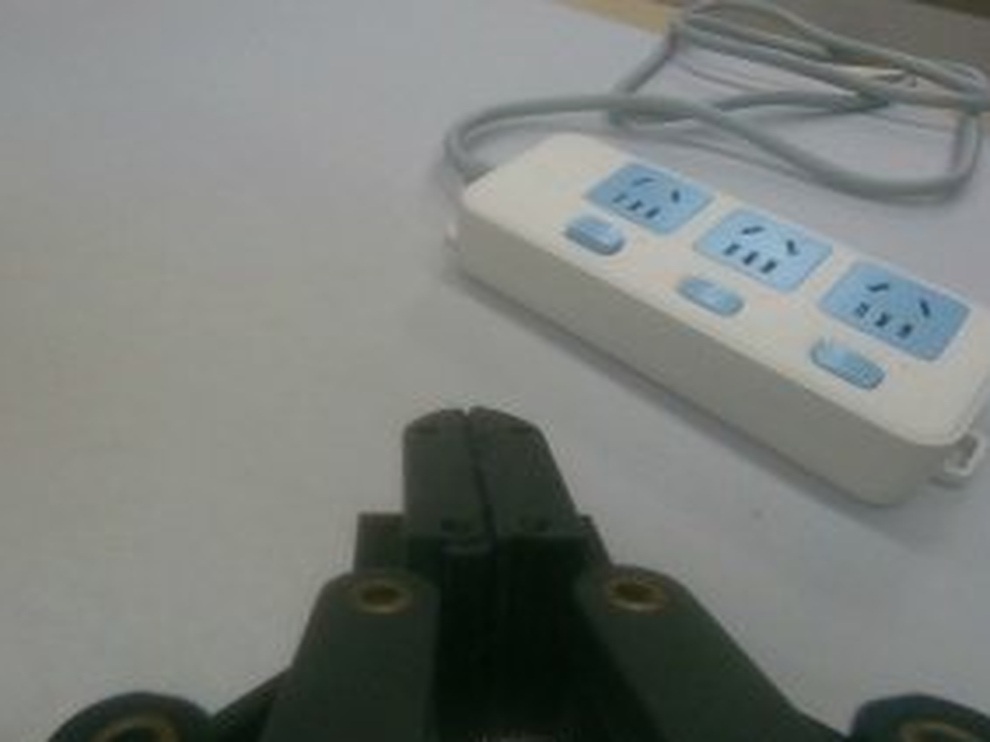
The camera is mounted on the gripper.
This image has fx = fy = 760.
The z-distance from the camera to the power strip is 8.4 inches.
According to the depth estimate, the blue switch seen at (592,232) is 9.6 inches from the camera.
